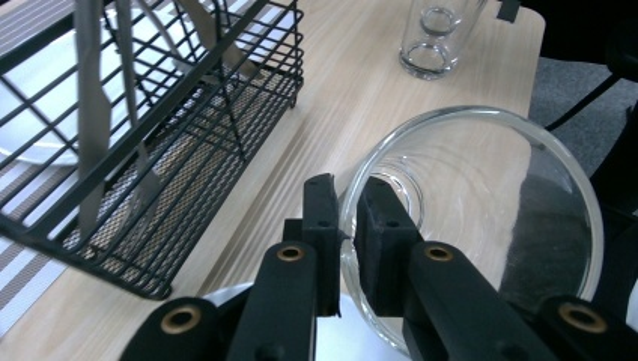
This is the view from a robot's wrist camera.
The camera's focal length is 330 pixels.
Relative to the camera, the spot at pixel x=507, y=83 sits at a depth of 0.327 m.
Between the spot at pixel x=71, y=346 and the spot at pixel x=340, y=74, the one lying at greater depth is the spot at pixel x=340, y=74.
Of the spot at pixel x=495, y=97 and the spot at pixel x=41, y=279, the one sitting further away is the spot at pixel x=495, y=97.
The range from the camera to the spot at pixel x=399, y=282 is 0.082 m.
